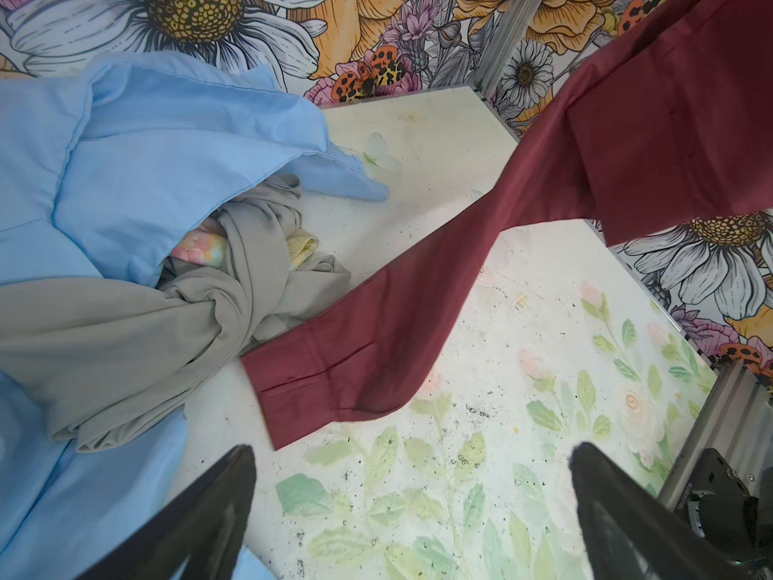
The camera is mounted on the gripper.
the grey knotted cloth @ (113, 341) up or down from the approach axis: down
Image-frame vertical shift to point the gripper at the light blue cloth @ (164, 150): up
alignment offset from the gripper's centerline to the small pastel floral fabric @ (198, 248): 20.0 cm to the left and 2.4 cm down
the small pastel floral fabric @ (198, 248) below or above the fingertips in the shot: above
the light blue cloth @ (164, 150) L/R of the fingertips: left
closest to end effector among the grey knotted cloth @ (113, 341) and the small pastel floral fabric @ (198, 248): the grey knotted cloth
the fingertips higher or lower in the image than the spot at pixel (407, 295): lower
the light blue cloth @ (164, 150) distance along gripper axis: 23.8 cm
